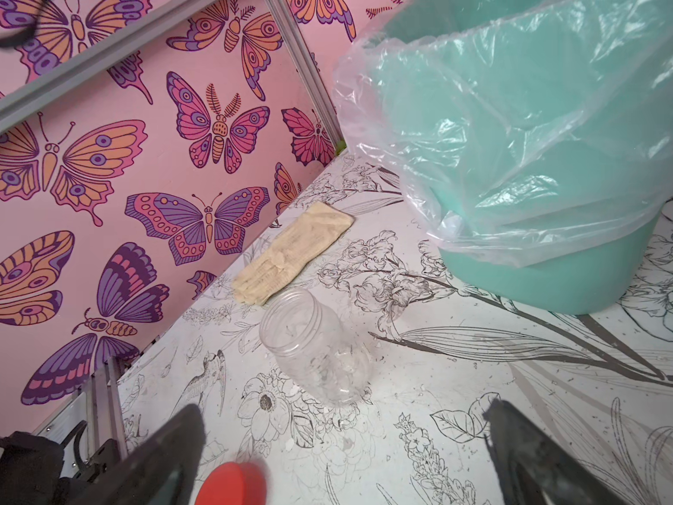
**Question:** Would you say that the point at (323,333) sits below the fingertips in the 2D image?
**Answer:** No.

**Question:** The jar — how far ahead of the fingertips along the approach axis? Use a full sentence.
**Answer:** The forward offset of the jar from the gripper's fingertips along the gripper's axis is 0.141 metres.

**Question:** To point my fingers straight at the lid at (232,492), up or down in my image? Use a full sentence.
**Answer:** Going by the hand-eye camera, the hand must shift toward the lid at (232,492) down.

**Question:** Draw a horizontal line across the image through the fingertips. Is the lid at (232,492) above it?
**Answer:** No.

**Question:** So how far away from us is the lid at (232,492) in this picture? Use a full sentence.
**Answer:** The camera sees the lid at (232,492) at a depth of 0.292 metres.

